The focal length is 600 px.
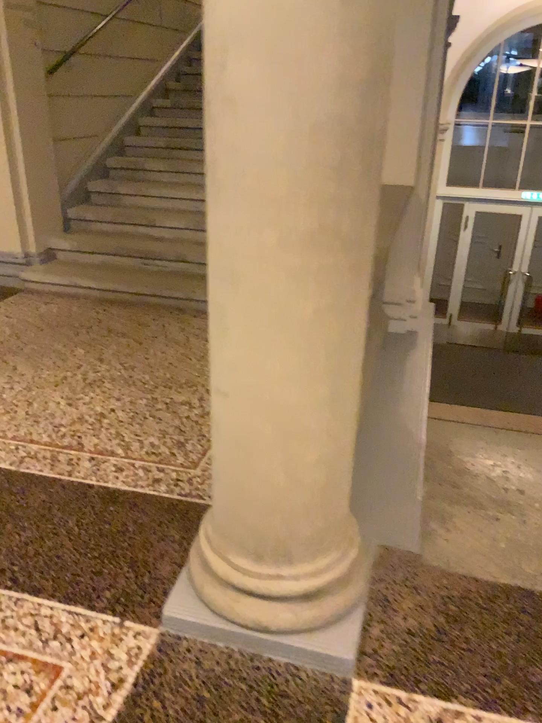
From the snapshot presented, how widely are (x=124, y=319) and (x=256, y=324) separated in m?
2.73

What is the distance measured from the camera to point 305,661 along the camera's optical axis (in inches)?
61.2

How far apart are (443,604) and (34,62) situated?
4083 millimetres

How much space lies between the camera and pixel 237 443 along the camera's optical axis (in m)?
1.45

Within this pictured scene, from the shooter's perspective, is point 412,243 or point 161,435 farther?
point 412,243

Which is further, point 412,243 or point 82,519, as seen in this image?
point 412,243

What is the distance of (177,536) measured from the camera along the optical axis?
199cm

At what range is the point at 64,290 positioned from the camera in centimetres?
426

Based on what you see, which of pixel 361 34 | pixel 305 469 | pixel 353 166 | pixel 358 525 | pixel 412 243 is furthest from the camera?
pixel 412 243

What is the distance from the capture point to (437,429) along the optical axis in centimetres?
468

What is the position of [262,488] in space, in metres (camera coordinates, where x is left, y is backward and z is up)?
(0.02, -1.47, -0.33)

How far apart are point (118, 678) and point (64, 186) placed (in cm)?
390

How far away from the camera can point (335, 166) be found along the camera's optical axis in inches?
45.7

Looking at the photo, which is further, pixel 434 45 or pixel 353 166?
pixel 434 45

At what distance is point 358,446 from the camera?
2533 millimetres

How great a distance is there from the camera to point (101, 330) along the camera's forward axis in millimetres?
3703

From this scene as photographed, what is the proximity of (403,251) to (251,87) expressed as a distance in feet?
8.59

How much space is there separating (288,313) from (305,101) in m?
0.41

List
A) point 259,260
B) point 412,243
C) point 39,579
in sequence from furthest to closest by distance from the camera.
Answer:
point 412,243
point 39,579
point 259,260

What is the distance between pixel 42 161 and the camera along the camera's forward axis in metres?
4.23

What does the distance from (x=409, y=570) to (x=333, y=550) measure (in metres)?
0.45

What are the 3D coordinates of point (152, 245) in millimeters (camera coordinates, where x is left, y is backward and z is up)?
(856, -4395, 786)

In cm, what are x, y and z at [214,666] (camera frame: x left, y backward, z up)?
(14, -156, -81)
